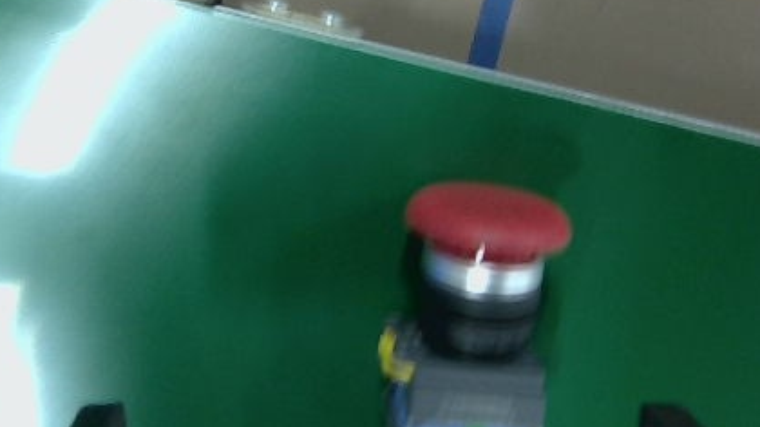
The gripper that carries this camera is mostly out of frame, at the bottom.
The red button is the target. How far do I shift sideways and vertically to align? (in cm) Round it. Use signs: + is right and up. (+2, +3)
I need the approach-axis distance from the fingertips to the red button. (in cm) Round it. 6
